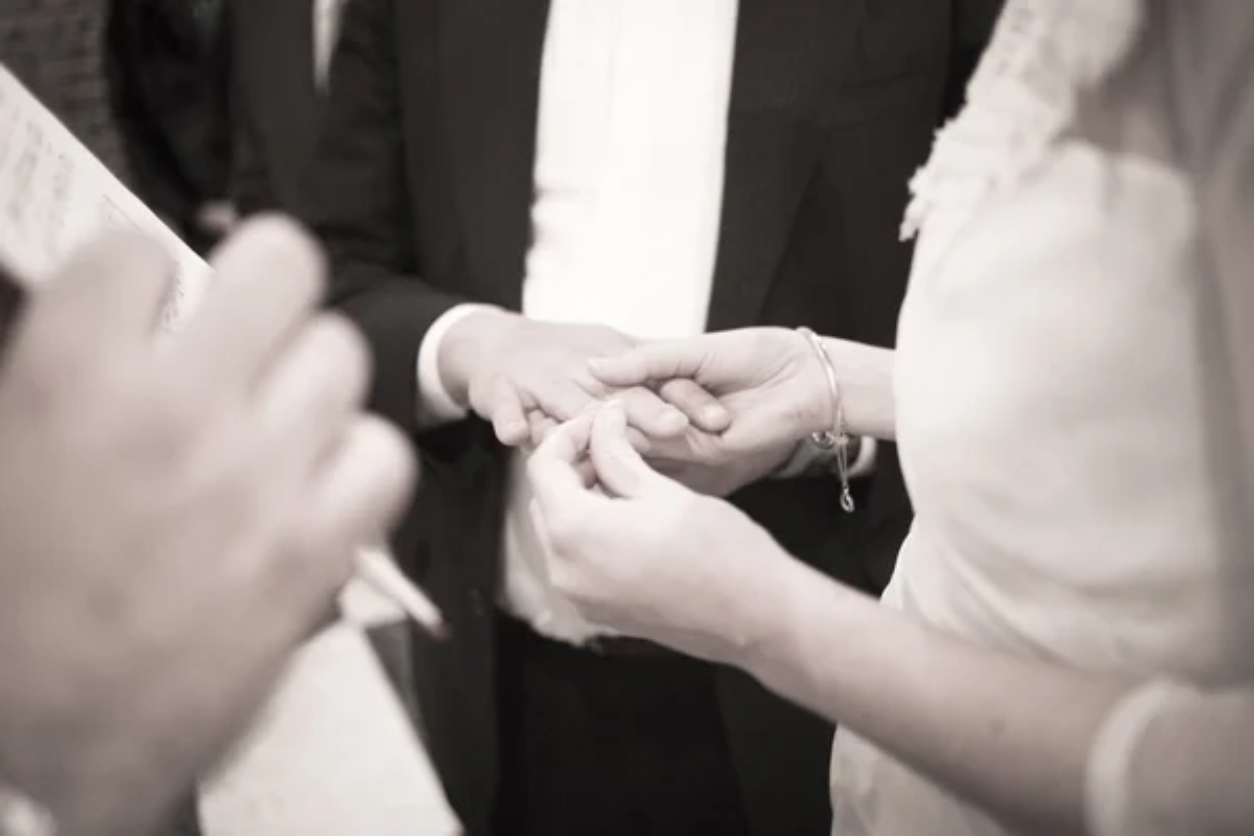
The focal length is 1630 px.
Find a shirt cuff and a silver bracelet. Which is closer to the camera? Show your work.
Shirt cuff: at (429, 370), depth ≈ 93.6 cm
Silver bracelet: at (837, 421), depth ≈ 81.1 cm
Compare the depths: 81.1 < 93.6
Closer: silver bracelet
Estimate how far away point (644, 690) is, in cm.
98.9
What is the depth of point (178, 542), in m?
0.51
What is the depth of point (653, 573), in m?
0.67
